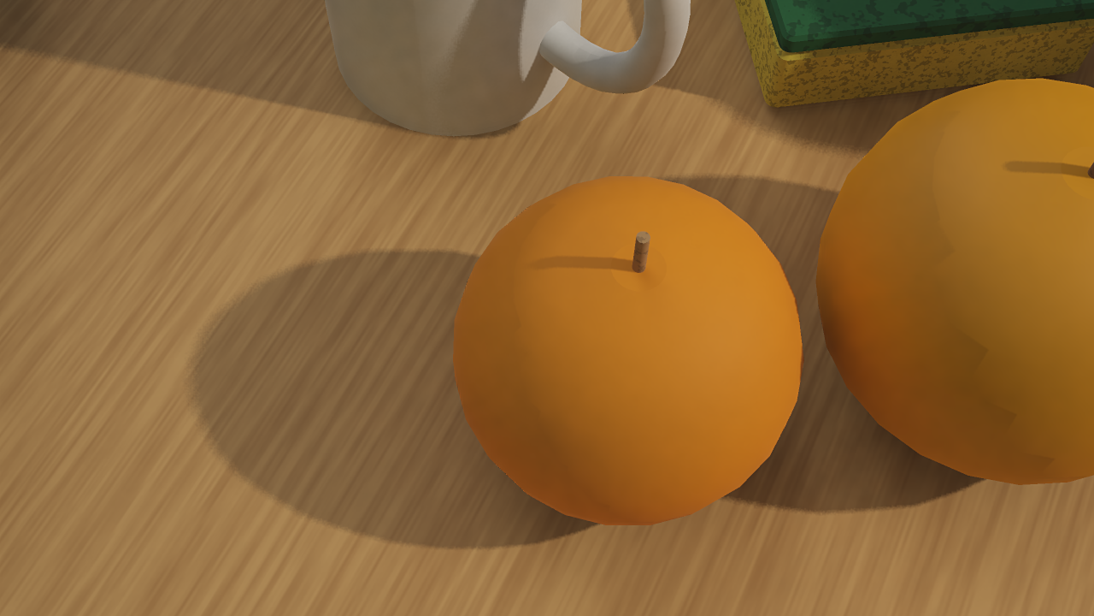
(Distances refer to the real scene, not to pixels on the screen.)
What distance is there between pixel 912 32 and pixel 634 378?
14.1cm

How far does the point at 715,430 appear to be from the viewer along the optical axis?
9.03 inches

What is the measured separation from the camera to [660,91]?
33.4 centimetres

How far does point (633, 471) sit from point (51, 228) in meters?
0.168

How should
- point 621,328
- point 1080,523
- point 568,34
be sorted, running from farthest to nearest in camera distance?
1. point 568,34
2. point 1080,523
3. point 621,328

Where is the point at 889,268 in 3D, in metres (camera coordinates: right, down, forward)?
(0.065, -0.008, 0.238)

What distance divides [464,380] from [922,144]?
101 mm

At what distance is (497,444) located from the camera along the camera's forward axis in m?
0.242

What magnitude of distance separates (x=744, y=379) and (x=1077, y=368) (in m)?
0.059

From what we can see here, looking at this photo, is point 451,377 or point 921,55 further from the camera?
point 921,55

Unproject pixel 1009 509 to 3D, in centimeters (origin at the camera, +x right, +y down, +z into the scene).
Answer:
(10.3, 4.5, 27.8)

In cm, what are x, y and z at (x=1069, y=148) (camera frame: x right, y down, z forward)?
(9.6, -2.9, 23.1)

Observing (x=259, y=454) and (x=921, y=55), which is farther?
(x=921, y=55)

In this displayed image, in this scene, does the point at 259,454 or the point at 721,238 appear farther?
the point at 259,454

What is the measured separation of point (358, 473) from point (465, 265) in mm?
59

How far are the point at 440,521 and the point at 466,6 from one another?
0.116m

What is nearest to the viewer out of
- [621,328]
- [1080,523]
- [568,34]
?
[621,328]

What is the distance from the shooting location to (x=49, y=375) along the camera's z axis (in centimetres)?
29.1

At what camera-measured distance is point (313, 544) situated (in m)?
0.272

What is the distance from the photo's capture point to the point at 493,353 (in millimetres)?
235

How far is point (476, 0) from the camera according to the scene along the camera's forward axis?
11.16 inches

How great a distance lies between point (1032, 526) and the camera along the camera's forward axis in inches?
10.86

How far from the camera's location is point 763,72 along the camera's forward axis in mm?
328
